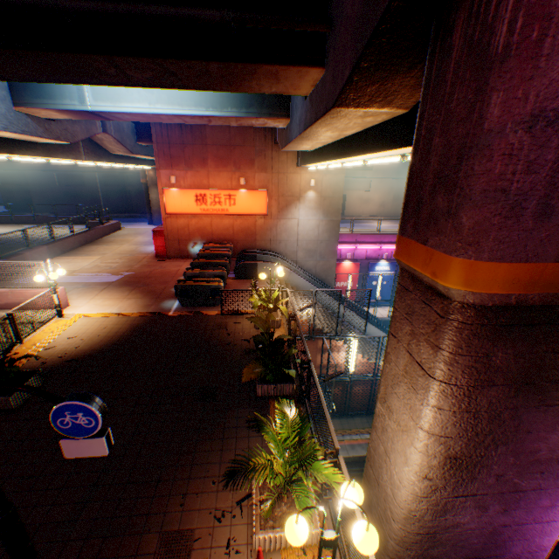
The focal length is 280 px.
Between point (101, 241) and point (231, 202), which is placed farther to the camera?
point (101, 241)

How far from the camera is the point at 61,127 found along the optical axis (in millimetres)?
12078

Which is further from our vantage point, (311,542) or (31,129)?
(31,129)

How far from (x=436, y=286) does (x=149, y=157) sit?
83.6 ft

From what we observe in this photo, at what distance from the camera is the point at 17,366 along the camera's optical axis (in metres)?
6.98

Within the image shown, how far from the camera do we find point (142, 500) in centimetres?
515

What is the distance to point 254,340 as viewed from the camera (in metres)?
7.82

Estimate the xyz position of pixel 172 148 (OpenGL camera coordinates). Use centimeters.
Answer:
(-664, 810, -1734)

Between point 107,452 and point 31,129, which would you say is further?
point 31,129

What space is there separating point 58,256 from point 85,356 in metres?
14.5

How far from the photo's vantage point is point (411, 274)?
147 inches

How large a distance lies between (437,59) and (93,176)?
4752 cm

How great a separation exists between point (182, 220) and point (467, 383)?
61.3ft

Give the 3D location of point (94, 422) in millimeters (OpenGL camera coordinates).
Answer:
(-2174, -1681, -3289)

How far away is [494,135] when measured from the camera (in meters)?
2.39

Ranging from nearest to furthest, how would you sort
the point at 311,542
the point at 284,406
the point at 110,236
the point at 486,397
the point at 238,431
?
the point at 486,397 < the point at 284,406 < the point at 311,542 < the point at 238,431 < the point at 110,236

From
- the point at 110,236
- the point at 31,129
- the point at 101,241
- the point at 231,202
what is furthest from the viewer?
the point at 110,236

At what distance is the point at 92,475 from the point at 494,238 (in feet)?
25.3

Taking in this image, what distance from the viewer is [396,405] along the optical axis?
4.19 m

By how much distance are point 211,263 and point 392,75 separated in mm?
12884

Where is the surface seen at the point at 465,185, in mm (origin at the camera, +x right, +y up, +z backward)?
(1759, 886, -2637)

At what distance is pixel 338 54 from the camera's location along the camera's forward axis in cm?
465

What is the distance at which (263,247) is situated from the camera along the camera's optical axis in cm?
2006
